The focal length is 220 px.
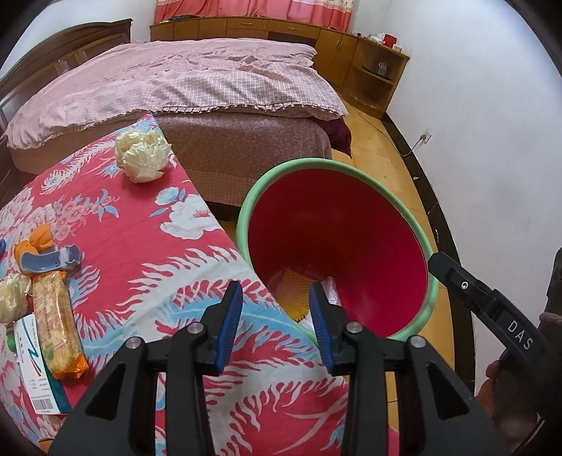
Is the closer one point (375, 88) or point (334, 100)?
point (334, 100)

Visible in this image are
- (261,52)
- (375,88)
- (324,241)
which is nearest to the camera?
(324,241)

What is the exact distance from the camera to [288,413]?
104 mm

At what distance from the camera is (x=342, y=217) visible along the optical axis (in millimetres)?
334

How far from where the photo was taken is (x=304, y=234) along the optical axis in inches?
14.28

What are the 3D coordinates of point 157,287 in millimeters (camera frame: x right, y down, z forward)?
(-90, 42, 139)

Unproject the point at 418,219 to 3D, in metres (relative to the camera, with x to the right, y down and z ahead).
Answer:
(0.817, -0.077, 1.070)

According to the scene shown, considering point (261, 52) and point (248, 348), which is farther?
point (261, 52)

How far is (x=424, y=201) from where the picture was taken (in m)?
1.146

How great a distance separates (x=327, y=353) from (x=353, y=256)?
0.323 meters

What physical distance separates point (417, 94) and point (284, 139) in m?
1.552

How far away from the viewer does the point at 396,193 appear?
1163mm

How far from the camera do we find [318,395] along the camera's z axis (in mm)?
113

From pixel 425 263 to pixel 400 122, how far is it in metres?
1.824

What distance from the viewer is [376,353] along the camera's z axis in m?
0.062

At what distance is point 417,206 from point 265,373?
4.483 ft

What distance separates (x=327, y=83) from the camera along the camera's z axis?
51.5cm

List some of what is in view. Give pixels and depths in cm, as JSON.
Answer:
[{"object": "bin", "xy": [404, 210], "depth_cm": 26.7}]
